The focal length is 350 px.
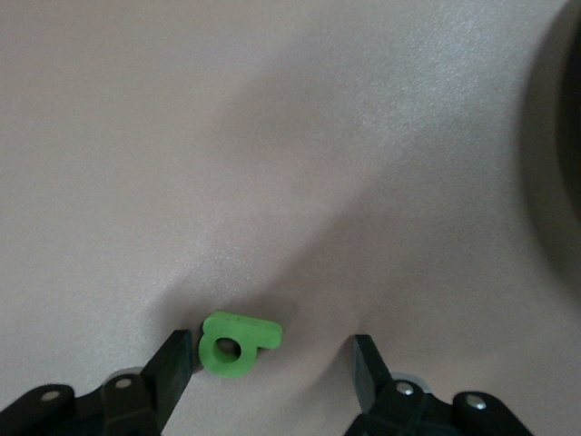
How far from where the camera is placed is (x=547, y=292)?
14.9cm

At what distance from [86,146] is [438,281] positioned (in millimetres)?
162

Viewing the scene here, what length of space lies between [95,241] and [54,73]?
0.075 m

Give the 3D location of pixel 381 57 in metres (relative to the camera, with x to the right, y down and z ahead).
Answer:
(0.037, -0.069, 0.148)

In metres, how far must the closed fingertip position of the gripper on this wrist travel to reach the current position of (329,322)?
0.035

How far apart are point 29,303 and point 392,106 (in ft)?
0.589

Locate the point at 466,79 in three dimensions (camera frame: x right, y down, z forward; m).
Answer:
(0.073, -0.060, 0.147)

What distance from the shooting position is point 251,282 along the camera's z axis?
151 mm

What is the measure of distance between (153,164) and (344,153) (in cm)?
8.2

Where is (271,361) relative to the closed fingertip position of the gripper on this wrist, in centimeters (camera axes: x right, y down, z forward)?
(0.1, -0.2, -1.2)

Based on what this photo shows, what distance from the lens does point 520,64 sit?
146 millimetres

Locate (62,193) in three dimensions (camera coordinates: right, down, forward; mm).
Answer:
(-101, -13, 152)

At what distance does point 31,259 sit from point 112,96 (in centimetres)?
8.0

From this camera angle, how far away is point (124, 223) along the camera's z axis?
0.152 metres

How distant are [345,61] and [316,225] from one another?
2.78 inches

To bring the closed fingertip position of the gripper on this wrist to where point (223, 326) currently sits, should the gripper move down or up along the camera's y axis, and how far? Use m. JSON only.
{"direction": "up", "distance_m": 0.020}

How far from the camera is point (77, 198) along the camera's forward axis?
5.99 inches

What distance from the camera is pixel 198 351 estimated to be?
15.3cm

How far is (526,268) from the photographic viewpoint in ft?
0.488

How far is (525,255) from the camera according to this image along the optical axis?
5.85 inches

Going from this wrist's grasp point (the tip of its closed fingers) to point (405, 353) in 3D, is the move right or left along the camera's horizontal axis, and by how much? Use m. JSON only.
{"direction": "right", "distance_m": 0.059}

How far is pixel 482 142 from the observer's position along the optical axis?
147mm
